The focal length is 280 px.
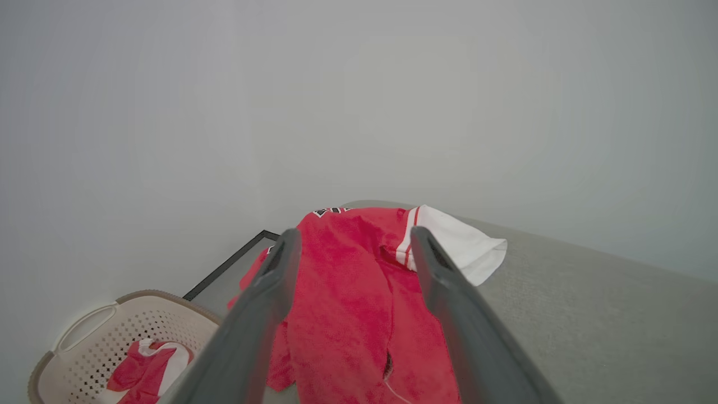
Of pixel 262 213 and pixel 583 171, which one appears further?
pixel 262 213

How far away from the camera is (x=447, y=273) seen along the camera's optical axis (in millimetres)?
79

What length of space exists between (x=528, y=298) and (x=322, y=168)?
0.498 m

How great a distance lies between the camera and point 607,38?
0.382 m

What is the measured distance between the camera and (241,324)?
65 millimetres

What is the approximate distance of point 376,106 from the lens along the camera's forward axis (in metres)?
0.554

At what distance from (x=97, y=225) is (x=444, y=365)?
0.617 metres

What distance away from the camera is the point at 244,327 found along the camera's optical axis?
2.56 inches

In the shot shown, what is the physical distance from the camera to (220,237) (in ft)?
2.537

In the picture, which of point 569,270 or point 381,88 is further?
point 381,88

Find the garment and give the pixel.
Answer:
(348, 297)

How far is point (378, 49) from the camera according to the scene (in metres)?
0.506

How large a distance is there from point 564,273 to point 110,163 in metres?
0.742

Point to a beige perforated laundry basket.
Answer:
(90,343)

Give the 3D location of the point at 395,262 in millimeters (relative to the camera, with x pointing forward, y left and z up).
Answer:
(311, -45, -77)

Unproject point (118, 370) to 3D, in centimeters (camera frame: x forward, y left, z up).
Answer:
(51.8, 46.9, -34.8)

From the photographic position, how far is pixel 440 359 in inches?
8.23

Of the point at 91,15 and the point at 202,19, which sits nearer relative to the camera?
the point at 91,15

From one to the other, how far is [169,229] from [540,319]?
2.329 ft
